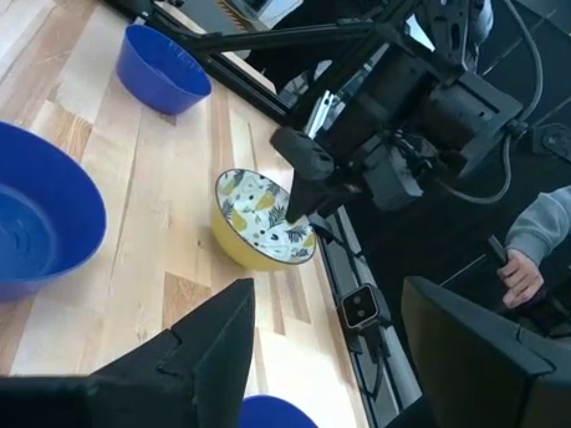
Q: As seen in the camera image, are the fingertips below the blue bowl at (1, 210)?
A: yes
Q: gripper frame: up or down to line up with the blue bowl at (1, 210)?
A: down
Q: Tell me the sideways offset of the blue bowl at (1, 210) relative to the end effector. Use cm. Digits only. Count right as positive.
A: -21.2
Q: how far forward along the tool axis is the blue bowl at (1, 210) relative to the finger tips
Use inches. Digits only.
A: 6.4
